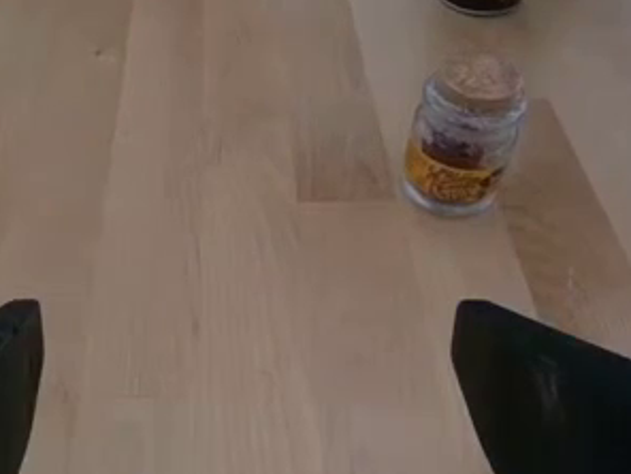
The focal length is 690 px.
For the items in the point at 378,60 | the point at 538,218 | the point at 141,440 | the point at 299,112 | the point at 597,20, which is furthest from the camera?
the point at 597,20

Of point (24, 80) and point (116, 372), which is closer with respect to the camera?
point (116, 372)

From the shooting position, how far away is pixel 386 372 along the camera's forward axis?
0.26 m

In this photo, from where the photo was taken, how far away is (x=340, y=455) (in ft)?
0.77

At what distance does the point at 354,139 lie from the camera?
33.4cm

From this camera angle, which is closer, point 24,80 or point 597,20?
point 24,80

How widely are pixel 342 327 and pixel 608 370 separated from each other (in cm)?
18.1

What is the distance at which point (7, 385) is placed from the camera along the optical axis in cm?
8.6

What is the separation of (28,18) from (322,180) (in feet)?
0.70

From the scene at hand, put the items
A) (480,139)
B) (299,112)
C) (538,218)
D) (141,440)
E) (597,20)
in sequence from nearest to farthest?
(141,440) < (480,139) < (538,218) < (299,112) < (597,20)

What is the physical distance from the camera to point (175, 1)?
40.4cm

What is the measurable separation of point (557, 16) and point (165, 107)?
0.750ft

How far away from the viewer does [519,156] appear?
33.4 cm

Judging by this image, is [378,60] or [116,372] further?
[378,60]

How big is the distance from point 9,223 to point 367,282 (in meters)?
0.15

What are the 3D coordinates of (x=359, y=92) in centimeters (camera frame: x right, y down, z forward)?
(2.1, -7.3, 35.7)

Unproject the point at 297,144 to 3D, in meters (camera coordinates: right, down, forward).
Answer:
(-0.009, -0.044, 0.329)

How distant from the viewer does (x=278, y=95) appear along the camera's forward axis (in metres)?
0.35

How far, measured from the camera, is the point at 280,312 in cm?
26.7

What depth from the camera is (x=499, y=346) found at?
99 millimetres

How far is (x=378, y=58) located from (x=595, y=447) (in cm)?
31.7

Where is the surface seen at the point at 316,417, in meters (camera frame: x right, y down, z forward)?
(0.000, 0.061, 0.241)

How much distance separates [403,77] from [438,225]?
0.10 metres
